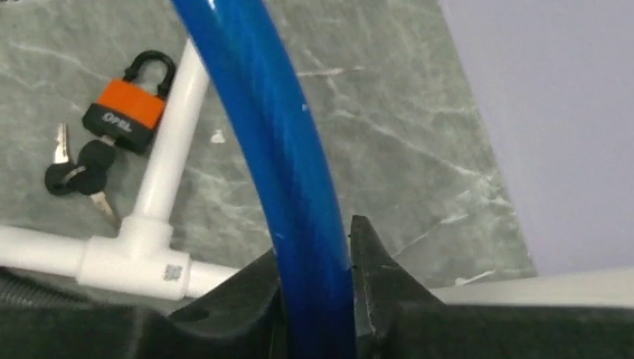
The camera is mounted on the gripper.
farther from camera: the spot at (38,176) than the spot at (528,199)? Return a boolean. False
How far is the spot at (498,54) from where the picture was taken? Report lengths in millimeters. 466 mm.
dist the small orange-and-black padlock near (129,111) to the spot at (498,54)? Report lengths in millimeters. 341 mm.
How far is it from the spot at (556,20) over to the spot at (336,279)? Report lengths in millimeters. 409 mm.
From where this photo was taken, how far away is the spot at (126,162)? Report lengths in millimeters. 372 mm.
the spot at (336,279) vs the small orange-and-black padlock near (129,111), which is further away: The small orange-and-black padlock near (129,111).
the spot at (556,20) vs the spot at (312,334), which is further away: The spot at (556,20).
